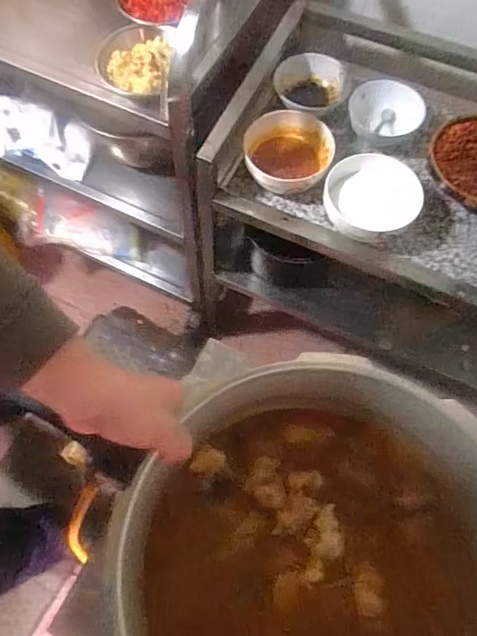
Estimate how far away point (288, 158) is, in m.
0.80
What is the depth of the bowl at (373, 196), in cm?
79.8
